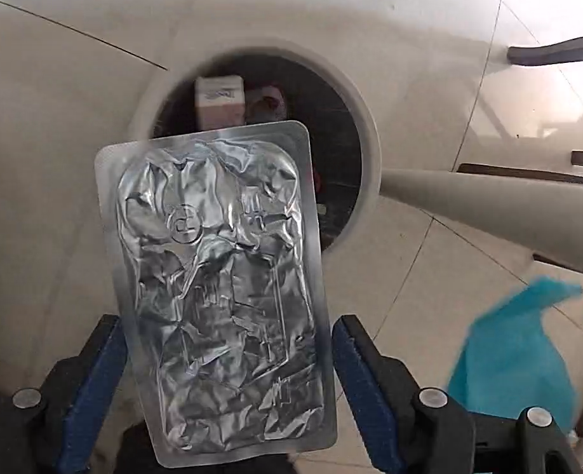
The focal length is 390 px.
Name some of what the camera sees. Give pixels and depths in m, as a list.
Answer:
- round trash bin [365,143]: 0.367 m
- crumpled silver foil blister pack [219,289]: 0.119 m

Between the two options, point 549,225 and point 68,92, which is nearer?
point 549,225

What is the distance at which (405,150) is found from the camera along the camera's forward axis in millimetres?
688

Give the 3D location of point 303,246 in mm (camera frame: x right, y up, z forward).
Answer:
(4, -3, 124)

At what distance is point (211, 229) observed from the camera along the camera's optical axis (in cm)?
11.9

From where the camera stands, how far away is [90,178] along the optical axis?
20.88 inches

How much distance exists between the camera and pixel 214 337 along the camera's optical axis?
0.120m

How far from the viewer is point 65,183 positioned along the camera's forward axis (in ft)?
1.702

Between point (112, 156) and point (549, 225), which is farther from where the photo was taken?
point (549, 225)

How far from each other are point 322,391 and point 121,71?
55.9 centimetres

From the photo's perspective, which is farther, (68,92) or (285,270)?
(68,92)

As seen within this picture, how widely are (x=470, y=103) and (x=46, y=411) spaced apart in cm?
84.5

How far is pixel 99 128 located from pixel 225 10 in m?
0.278

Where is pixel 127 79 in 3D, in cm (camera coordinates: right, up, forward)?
(-24.4, 24.0, 51.9)

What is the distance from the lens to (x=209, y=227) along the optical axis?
0.118 metres

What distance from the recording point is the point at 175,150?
12.0 cm

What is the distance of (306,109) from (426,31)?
0.442 m

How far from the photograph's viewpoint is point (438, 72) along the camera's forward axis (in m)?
0.684
